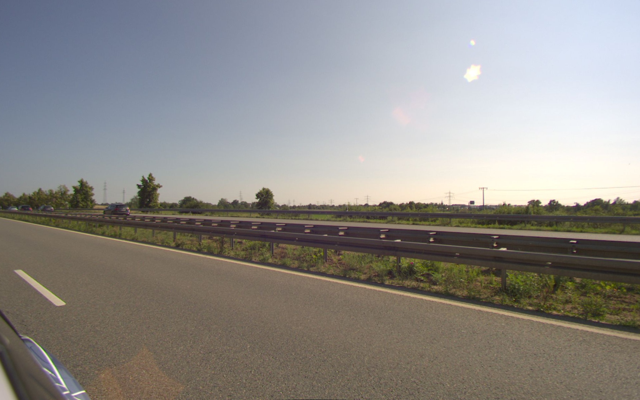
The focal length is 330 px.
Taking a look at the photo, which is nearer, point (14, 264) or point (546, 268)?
point (546, 268)

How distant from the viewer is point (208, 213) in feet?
127

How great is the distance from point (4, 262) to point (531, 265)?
12138 mm

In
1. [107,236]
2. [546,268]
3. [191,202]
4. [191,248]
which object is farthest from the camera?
[191,202]

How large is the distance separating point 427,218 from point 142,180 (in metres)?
52.2

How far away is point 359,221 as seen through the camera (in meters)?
25.1

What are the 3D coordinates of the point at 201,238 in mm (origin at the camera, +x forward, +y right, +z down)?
(13697, -4693, 1602)

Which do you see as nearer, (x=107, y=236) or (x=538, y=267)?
(x=538, y=267)

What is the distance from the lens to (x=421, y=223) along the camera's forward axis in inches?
865

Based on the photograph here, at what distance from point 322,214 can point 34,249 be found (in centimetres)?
1903

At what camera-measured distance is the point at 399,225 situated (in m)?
22.4

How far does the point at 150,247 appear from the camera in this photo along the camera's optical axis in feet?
39.4

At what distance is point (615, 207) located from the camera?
20.2 meters

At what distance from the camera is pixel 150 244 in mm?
13136

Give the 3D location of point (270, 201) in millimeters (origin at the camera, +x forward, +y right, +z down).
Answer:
(38178, -5096, 327)

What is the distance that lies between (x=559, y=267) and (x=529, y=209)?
19.7 m

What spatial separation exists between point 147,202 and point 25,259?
5274 centimetres

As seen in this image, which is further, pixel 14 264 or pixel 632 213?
pixel 632 213

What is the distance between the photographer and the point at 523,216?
18040mm

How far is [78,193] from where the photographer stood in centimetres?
7521

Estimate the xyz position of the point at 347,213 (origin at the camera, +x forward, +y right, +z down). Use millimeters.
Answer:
(30986, 2996, 1306)

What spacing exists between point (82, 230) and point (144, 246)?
1088 cm

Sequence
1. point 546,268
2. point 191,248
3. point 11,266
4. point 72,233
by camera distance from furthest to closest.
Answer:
point 72,233, point 191,248, point 11,266, point 546,268
